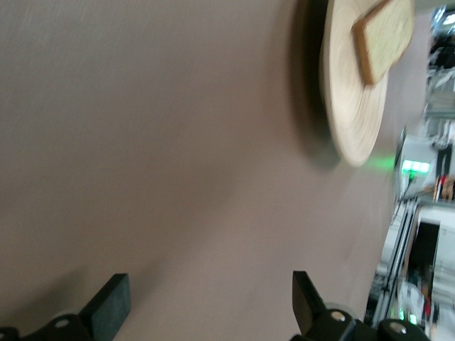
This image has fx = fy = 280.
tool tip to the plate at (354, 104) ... 40.9 centimeters
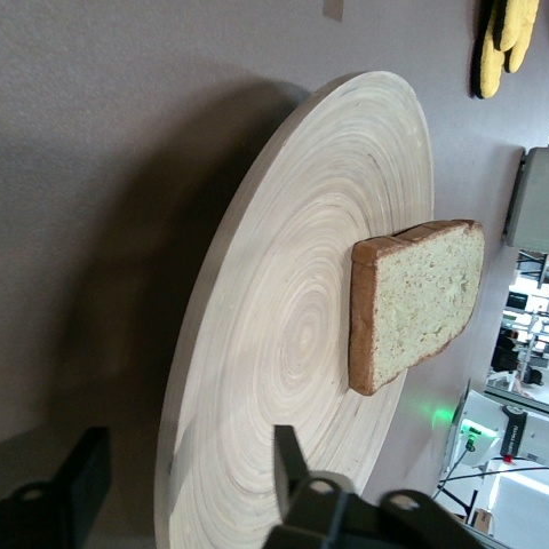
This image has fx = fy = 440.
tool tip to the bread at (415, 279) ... 22.3 centimeters
